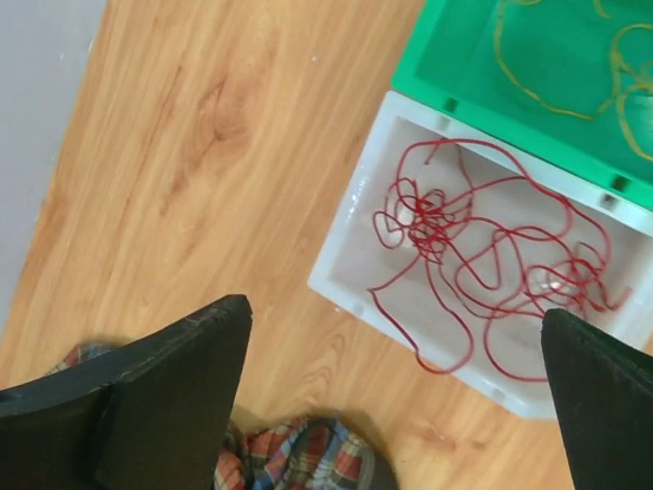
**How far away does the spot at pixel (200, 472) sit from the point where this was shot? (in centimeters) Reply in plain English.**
Looking through the camera, the spot at pixel (200, 472) is about 12 cm away.

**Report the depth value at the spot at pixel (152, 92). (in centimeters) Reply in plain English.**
In camera coordinates, the spot at pixel (152, 92) has a depth of 44 cm.

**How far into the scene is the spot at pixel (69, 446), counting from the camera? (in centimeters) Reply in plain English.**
The distance from the camera to the spot at pixel (69, 446) is 7 cm.

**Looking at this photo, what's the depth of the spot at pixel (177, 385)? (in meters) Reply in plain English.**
The depth of the spot at pixel (177, 385) is 0.11 m.

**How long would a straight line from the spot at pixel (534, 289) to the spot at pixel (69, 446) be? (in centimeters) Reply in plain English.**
The direct distance between the spot at pixel (534, 289) and the spot at pixel (69, 446) works out to 29 cm.

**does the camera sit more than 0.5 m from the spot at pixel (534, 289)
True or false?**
False.

